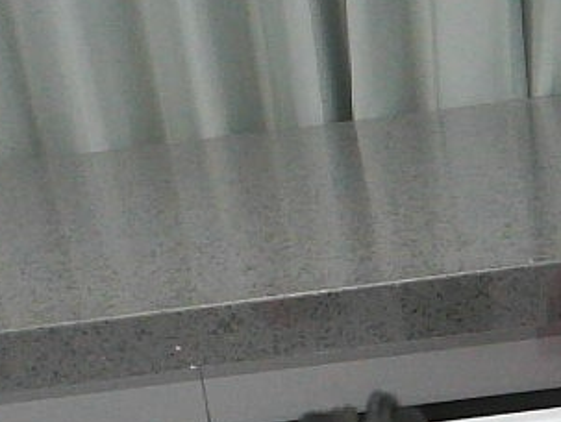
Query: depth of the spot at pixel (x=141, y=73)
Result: Approx. 1189 mm.
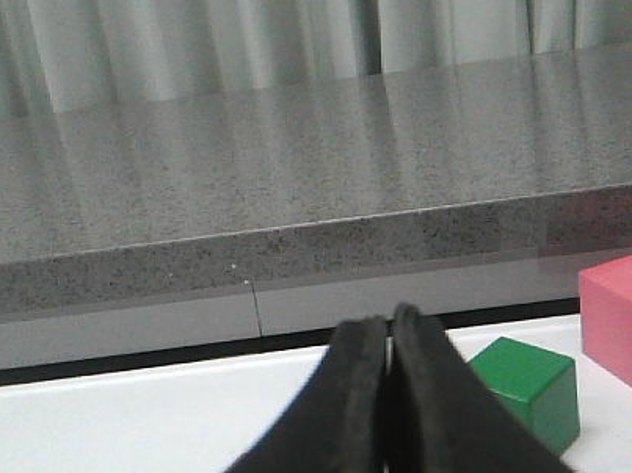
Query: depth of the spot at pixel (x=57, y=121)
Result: Approx. 1102 mm.
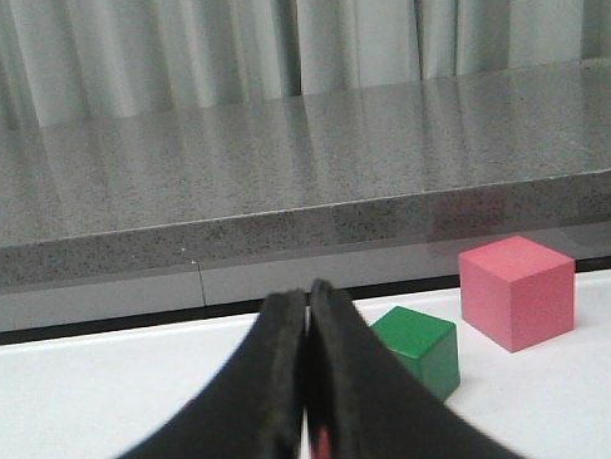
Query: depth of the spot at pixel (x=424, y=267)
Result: Approx. 570 mm.
